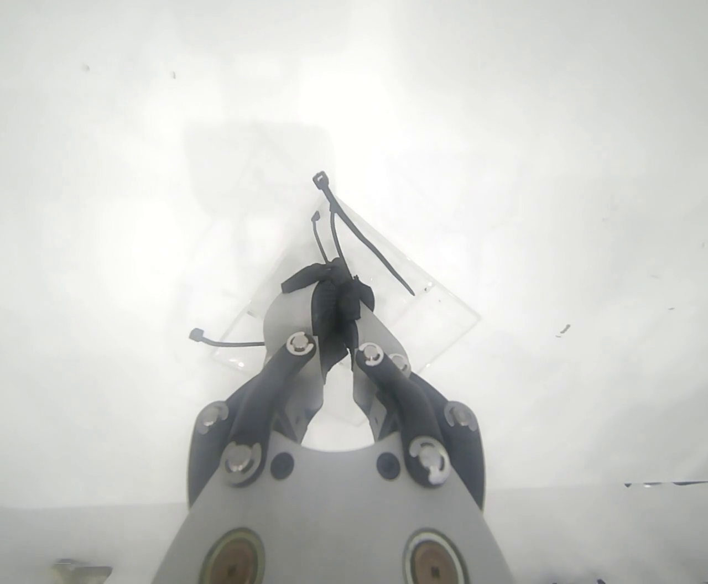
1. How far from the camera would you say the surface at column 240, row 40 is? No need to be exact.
The surface at column 240, row 40 sits about 10 centimeters away.
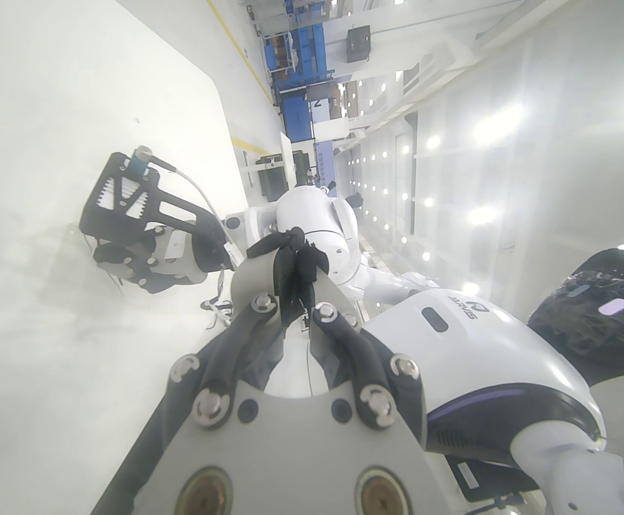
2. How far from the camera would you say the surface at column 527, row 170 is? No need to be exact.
The surface at column 527, row 170 sits about 341 centimeters away.
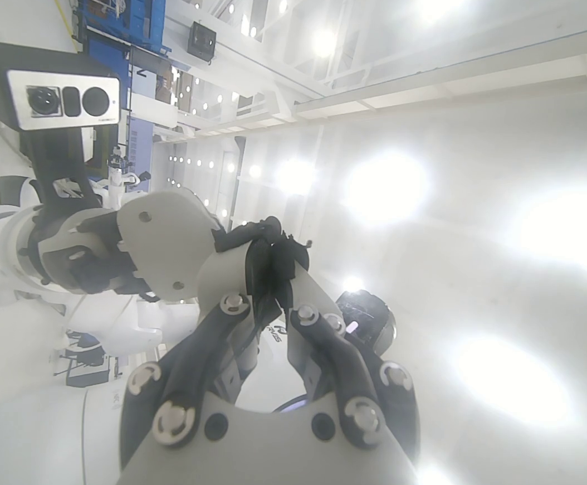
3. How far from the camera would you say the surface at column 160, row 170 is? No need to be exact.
The surface at column 160, row 170 sits about 629 centimeters away.
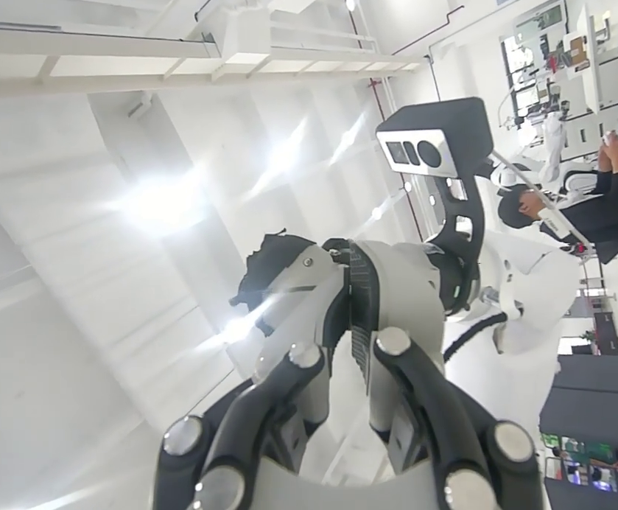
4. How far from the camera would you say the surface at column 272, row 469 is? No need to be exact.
The surface at column 272, row 469 sits about 7 centimeters away.
